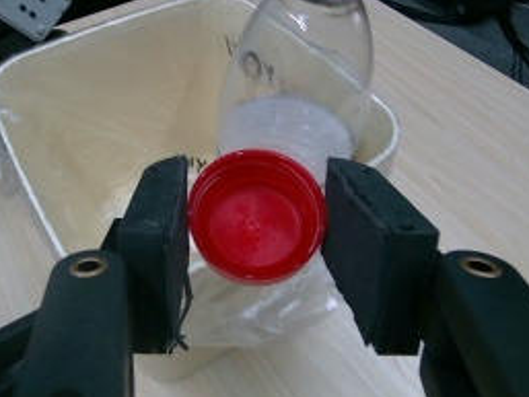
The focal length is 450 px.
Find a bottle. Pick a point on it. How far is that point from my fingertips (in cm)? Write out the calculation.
Where the fingertips would meet: at (252, 188), depth ≈ 11.2 cm
Bottle: at (295, 99), depth ≈ 16.8 cm
Forward = object depth - fingertip depth = 16.8 - 11.2 = 5.6 cm
Right of the fingertips ≈ 2.0 cm
Down from the fingertips ≈ -3.0 cm
Distance = sqrt(forward^2 + right^2 + down^2) = sqrt(5.6^2 + 2.0^2 + (-3.0)^2) = 6.7 cm
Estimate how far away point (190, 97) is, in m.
0.320
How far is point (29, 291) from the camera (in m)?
0.300
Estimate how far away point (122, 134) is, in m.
0.306
